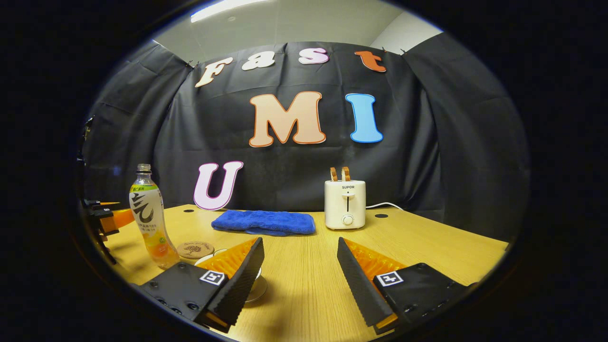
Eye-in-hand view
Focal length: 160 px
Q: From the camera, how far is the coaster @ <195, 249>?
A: 250 mm from the camera.
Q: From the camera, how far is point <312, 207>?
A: 750 mm from the camera.
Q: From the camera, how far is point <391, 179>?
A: 667 mm from the camera.
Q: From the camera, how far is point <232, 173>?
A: 756 mm from the camera.
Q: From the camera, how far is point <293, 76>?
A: 739 mm from the camera.
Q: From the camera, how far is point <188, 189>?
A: 795 mm from the camera.
